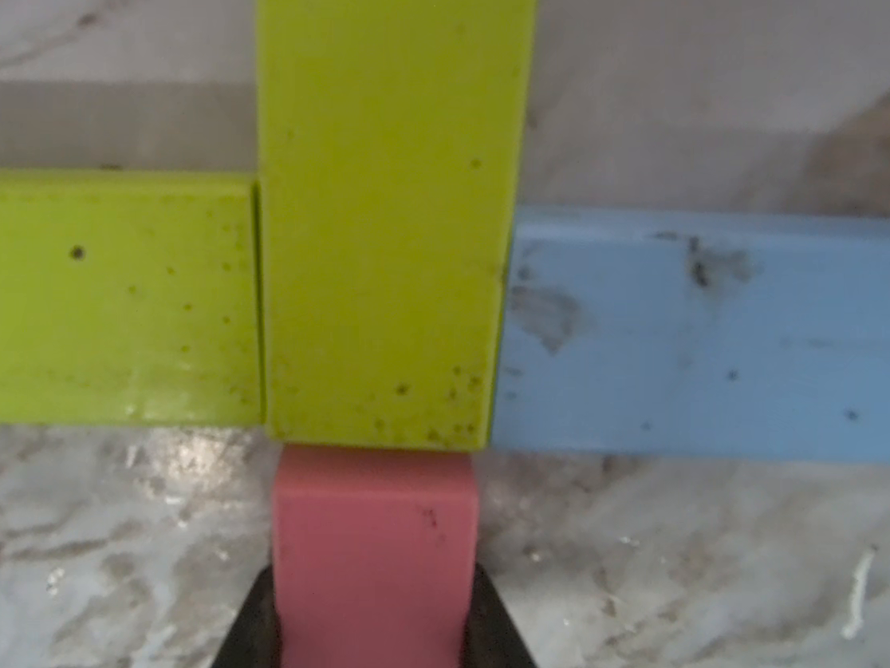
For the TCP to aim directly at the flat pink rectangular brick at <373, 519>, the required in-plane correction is 0 cm left and 3 cm up.
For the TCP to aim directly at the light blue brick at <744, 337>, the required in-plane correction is 5 cm right and 5 cm up.
